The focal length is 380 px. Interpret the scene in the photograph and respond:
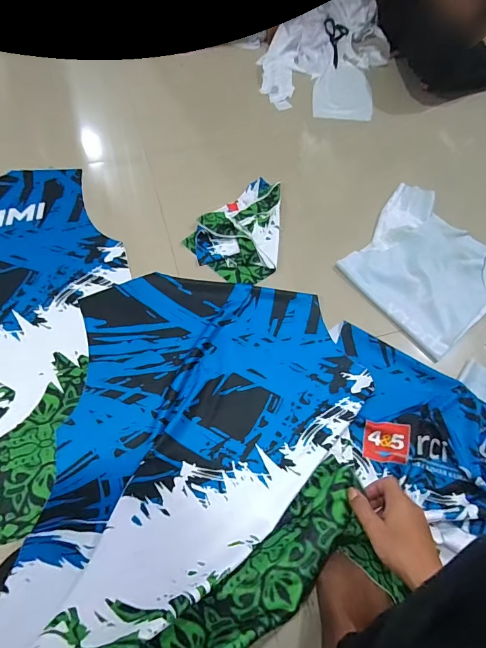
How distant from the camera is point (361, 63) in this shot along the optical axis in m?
1.095

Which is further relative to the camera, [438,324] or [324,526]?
[438,324]

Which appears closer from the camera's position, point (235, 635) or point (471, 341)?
point (235, 635)

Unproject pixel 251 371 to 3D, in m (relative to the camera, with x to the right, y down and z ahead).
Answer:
(0.016, 0.086, 0.677)

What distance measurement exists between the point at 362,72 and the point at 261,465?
1106 mm

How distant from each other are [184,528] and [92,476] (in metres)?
0.167

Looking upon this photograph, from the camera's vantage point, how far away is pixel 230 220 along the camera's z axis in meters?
0.787

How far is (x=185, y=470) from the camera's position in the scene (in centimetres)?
57.5

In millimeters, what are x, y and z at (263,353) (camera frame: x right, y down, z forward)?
(38, 54, 697)

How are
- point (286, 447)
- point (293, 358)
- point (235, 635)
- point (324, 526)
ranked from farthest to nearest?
point (293, 358) > point (286, 447) > point (324, 526) > point (235, 635)

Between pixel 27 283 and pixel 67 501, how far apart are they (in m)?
0.419

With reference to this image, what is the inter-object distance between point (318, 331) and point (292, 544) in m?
0.360

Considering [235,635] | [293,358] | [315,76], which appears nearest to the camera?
[235,635]

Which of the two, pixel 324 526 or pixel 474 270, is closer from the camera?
pixel 324 526

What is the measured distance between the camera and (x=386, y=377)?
2.266 feet

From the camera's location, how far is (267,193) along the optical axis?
2.823 ft

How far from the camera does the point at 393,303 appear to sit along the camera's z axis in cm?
76.1

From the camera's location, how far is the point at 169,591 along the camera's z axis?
0.406 metres

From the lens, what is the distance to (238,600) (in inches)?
18.21

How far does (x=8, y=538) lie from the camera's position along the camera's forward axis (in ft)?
1.759

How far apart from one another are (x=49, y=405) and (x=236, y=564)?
383 millimetres

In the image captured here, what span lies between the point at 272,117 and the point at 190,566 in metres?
1.006

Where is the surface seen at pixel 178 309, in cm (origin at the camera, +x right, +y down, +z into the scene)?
(-12.2, -2.7, 72.0)
